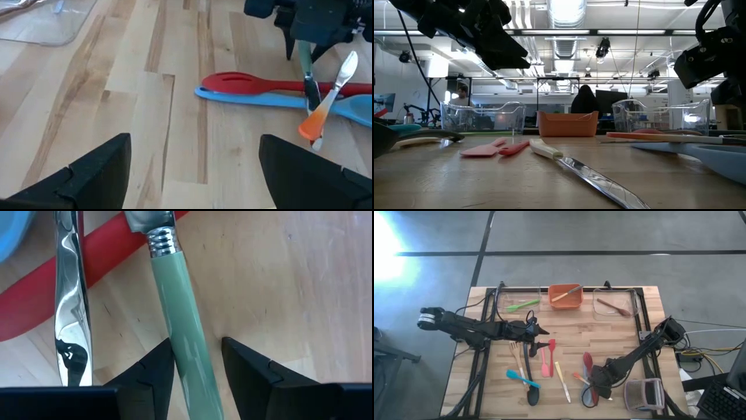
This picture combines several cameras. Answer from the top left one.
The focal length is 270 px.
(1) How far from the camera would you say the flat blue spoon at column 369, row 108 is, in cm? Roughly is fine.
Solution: 35 cm.
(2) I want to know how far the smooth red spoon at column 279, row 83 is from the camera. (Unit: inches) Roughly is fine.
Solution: 14 in.
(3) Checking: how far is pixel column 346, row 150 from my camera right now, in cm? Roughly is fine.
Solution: 32 cm.
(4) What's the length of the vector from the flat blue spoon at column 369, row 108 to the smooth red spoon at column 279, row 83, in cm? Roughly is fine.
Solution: 12 cm.
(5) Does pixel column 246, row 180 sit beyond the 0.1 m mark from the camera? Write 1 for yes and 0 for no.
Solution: 1
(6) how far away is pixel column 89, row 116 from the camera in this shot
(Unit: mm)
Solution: 306 mm.
